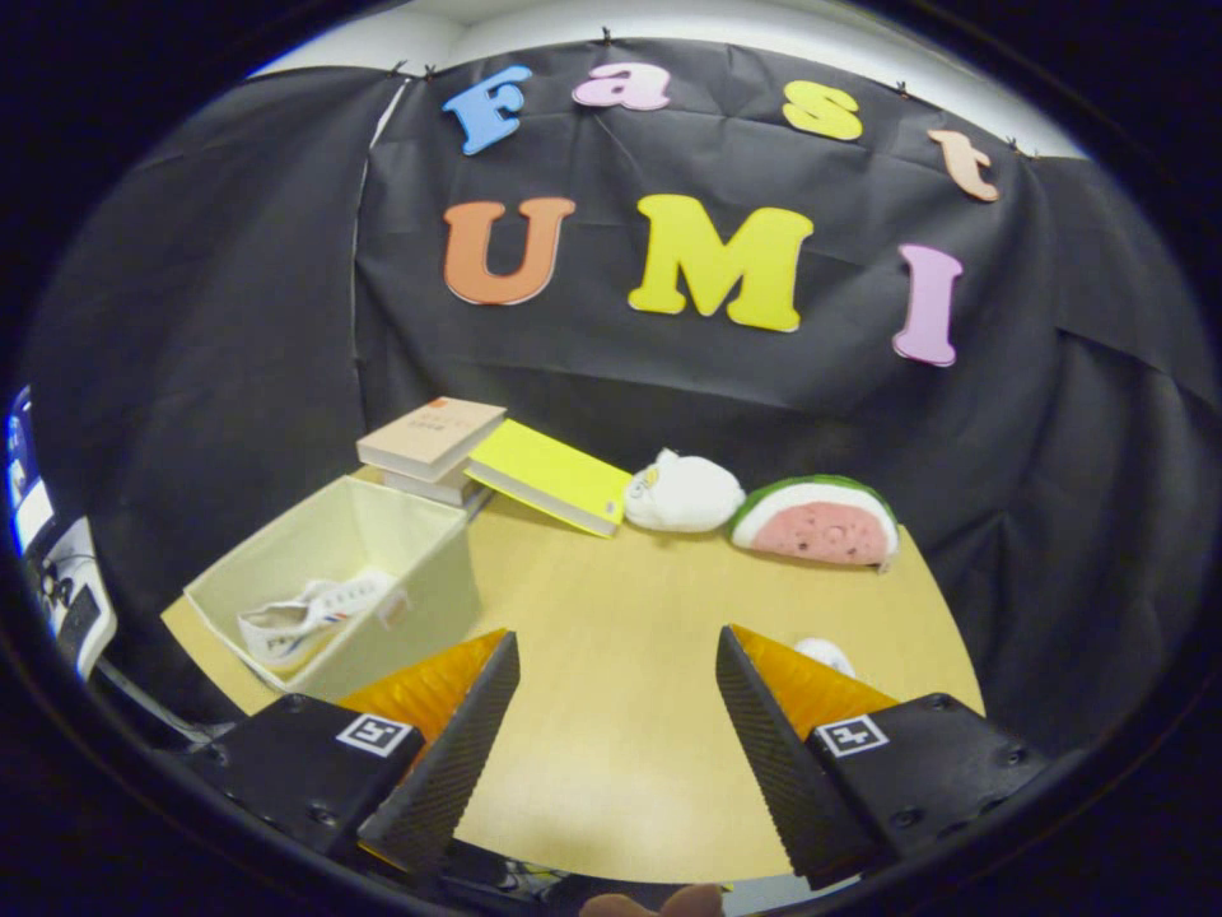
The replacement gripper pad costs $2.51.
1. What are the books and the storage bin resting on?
A light wooden table.
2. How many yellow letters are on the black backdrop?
There are two yellow letters on the backdrop.
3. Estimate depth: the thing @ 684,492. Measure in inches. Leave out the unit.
25.3
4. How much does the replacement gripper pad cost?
$2.51.
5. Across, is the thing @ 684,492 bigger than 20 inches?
no
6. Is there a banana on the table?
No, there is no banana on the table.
